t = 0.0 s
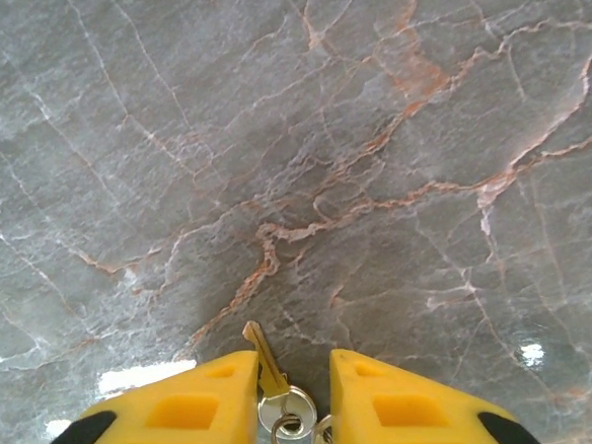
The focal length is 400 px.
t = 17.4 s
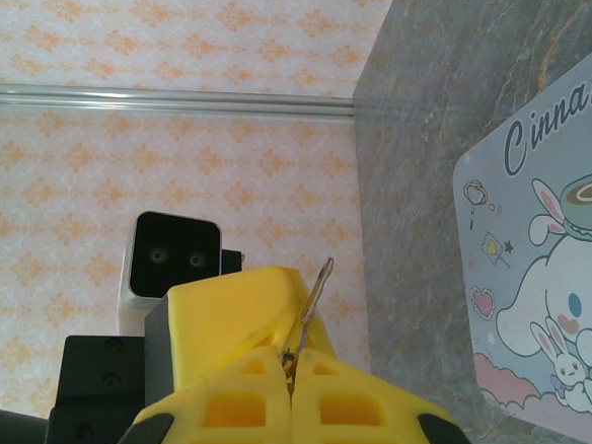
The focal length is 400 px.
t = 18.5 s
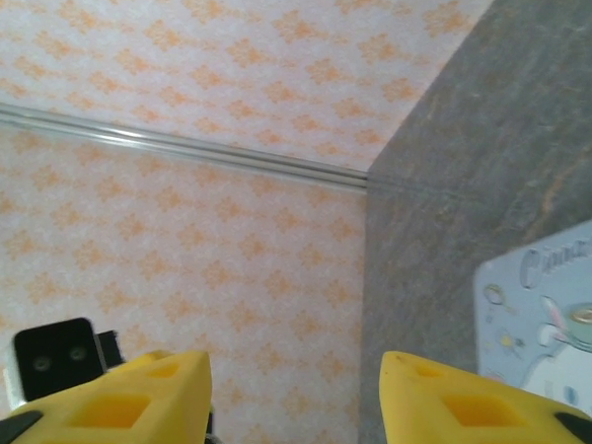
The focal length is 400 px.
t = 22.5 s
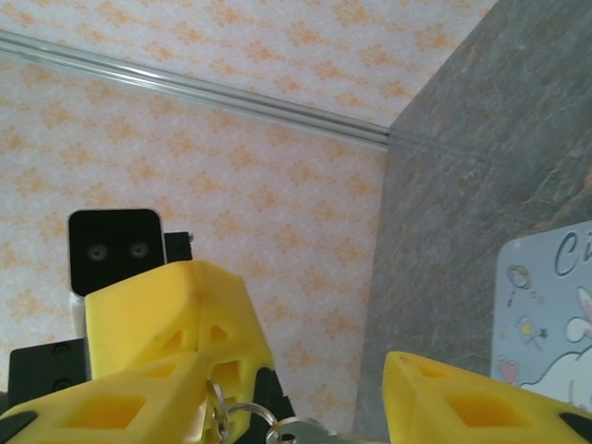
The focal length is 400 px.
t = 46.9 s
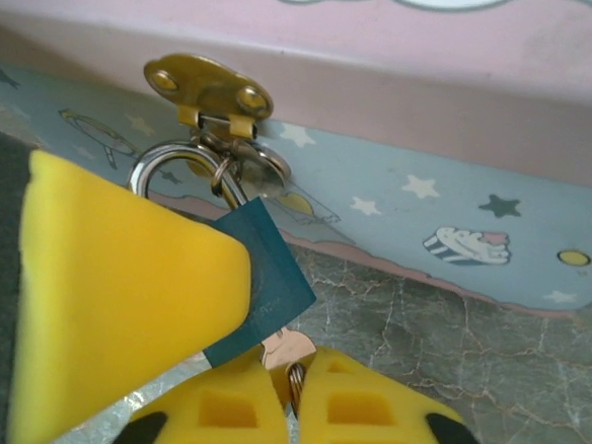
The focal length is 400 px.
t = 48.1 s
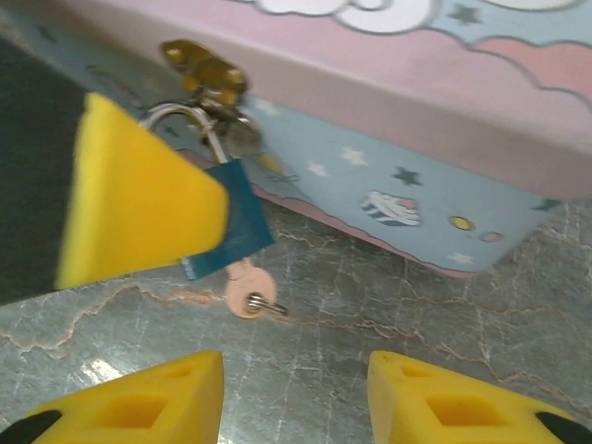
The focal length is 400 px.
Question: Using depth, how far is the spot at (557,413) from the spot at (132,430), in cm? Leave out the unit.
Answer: 7

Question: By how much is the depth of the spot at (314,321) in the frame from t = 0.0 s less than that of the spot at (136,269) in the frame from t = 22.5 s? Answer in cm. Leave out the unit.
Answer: 9

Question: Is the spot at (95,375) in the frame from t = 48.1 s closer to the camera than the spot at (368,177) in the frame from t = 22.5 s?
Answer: Yep

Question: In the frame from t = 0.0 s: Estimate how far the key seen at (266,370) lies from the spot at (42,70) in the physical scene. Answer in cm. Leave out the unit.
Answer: 8

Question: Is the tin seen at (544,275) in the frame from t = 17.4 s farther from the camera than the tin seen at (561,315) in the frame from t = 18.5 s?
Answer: Nope

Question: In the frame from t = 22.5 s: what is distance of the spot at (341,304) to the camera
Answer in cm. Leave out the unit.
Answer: 77

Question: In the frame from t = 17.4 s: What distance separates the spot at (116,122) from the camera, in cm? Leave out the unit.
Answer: 78

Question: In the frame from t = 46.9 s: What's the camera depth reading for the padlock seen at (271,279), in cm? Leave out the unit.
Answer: 8

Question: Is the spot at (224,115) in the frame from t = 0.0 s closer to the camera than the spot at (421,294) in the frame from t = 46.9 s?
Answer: Yep

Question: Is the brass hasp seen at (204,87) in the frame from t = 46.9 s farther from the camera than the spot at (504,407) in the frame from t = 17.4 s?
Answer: Nope

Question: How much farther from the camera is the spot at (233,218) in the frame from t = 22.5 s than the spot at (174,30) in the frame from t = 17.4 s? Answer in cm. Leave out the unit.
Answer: 16

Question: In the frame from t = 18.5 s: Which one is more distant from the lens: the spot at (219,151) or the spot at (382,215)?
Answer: spot at (219,151)

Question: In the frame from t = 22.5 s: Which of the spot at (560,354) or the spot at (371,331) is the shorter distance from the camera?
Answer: spot at (560,354)

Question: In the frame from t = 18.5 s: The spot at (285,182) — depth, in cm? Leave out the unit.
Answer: 88

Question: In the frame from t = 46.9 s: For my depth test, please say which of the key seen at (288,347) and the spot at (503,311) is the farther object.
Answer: spot at (503,311)

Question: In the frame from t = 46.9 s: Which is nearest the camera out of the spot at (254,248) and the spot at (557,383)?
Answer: spot at (254,248)

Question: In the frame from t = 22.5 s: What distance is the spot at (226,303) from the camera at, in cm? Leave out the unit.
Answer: 11

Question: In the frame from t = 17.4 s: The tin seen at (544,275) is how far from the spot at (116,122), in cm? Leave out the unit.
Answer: 80

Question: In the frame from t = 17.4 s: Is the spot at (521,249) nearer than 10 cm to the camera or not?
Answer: Nope

